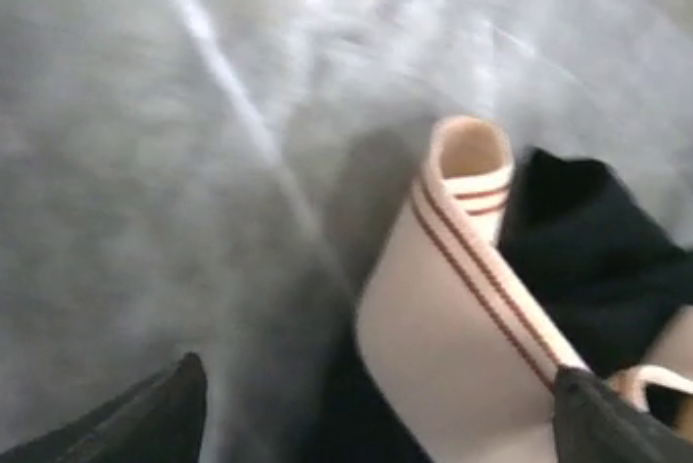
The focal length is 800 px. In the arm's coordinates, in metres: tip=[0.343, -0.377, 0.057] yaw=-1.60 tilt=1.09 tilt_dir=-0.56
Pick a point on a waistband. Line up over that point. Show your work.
Waistband: pixel (461, 343)
Going straight down, the gripper lands at: (254, 362)
Gap right in the image ≈ 0.018 m
Gap up in the image ≈ 0.007 m
Image right, in the arm's axes = (cos(yaw), sin(yaw)) = (cos(-1.60), sin(-1.60)) = (-0.029, -1.000)
Image up, in the arm's axes = (-sin(yaw), cos(yaw)) = (1.000, -0.029)
Move = gap right × image right + gap up × image up = 0.018 × (-0.029, -1.000) + 0.007 × (1.000, -0.029) = (0.006, -0.018) m
New position = tip + move = (0.343, -0.377) + (0.006, -0.018) = (0.349, -0.395) m
Length of the move = √(0.006² + (-0.018)²) = 0.019 m
Lined up to begin with (within 0.02 m)? 0.019 < 0.02, so yes
